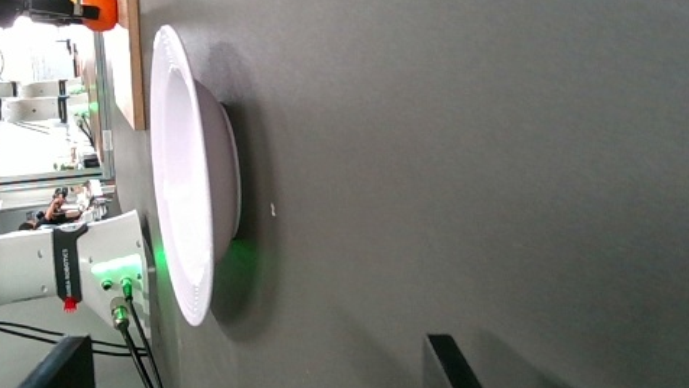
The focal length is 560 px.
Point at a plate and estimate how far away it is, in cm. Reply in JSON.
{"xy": [184, 175], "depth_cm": 47.2}
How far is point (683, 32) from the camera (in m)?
0.101
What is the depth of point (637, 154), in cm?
11.1
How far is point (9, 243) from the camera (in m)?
0.860
